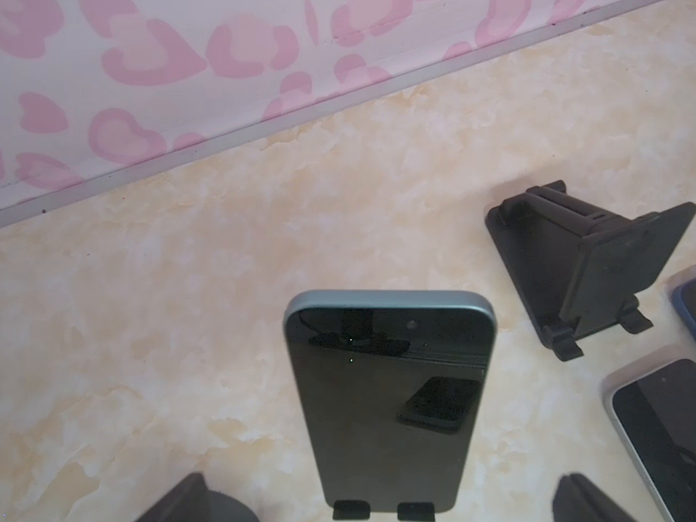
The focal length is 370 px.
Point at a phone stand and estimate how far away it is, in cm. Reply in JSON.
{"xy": [583, 257], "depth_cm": 19.6}
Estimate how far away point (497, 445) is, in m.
0.255
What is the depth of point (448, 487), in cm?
18.6
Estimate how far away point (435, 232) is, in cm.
30.6
